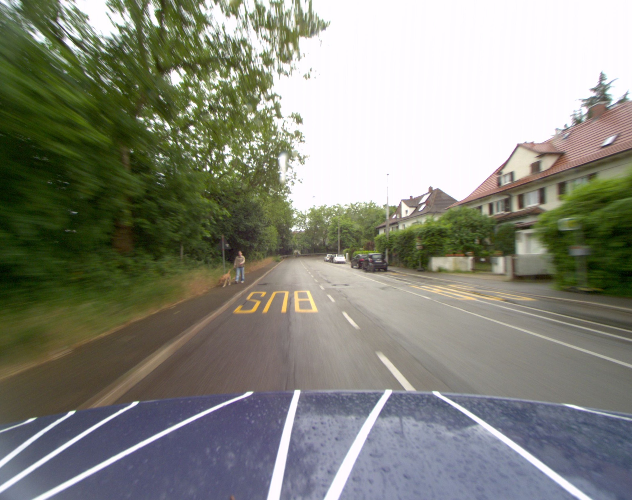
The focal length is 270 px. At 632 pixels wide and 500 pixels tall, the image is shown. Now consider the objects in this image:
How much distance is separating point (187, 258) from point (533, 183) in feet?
90.4

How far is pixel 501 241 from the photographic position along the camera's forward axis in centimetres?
2300

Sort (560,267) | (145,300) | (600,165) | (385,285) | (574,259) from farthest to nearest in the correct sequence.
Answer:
(600,165) → (385,285) → (560,267) → (574,259) → (145,300)

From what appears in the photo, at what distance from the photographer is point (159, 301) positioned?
6979 mm

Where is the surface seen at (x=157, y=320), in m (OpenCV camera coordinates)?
(-3.88, 1.72, 6.29)

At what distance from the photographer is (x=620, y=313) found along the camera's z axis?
288 inches

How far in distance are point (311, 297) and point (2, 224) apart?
826cm

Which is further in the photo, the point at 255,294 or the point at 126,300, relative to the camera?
the point at 255,294

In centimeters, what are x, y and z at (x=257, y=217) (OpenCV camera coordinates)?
(-512, -275, 2277)

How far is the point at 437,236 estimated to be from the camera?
66.9 ft

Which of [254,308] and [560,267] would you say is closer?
[254,308]

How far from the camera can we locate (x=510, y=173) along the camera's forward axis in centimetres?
2755

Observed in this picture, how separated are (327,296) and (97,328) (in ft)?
23.7

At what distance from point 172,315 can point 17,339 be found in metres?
3.09

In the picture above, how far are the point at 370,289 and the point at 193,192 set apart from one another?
865cm

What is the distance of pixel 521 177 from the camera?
26.1 m

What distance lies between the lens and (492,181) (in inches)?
1258

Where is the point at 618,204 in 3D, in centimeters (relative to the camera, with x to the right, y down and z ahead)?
(923, -137, 901)

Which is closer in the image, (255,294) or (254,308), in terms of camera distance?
(254,308)

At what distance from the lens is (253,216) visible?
2108 centimetres

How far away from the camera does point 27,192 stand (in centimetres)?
458

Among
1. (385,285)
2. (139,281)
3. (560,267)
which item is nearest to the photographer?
(139,281)

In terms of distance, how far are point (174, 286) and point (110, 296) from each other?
1.81 m
